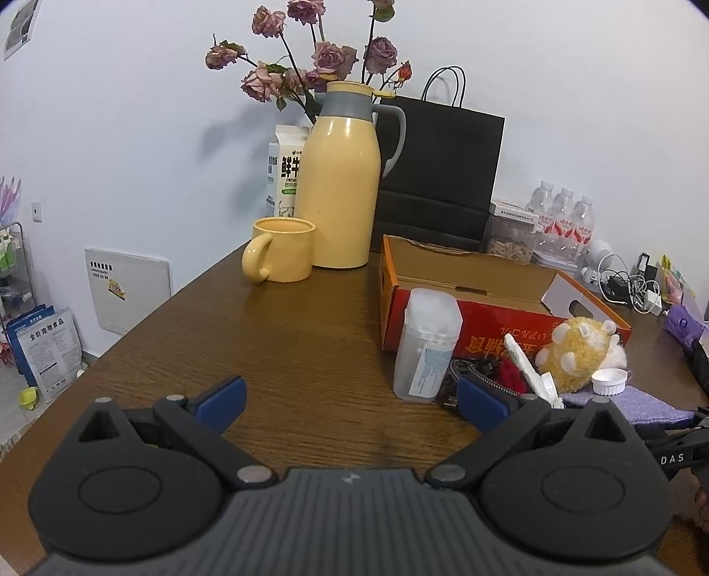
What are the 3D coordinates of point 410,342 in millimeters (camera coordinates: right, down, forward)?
(46, 37, 258)

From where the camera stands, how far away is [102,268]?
36.20 inches

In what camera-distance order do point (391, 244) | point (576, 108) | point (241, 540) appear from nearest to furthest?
1. point (241, 540)
2. point (391, 244)
3. point (576, 108)

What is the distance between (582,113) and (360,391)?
83.9cm

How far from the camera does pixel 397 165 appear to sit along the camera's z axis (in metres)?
0.620

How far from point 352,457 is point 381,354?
0.140m

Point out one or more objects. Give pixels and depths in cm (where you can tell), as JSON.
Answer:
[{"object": "yellow-and-white plush toy", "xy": [581, 355], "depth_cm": 24.3}, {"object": "brown wooden counter", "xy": [266, 346], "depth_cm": 33.2}, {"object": "yellow mug", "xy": [284, 251], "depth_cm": 45.6}, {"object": "milk carton", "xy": [284, 171], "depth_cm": 57.4}, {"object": "coiled black cable", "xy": [474, 370]}, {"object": "white ribbed screw cap", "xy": [610, 381], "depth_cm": 24.3}]

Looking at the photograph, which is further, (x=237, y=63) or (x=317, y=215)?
(x=237, y=63)

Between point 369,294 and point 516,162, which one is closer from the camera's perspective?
point 369,294

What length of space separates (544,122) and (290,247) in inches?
26.39

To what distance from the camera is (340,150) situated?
1.564 ft

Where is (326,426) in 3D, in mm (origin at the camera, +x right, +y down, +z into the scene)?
(-20, 102, 245)

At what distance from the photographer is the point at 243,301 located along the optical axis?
413 millimetres

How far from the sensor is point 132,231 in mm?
862

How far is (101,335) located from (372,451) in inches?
52.27

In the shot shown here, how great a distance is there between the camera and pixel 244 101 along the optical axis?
0.687 m

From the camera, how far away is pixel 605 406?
7.5cm

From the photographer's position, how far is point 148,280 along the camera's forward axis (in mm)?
912
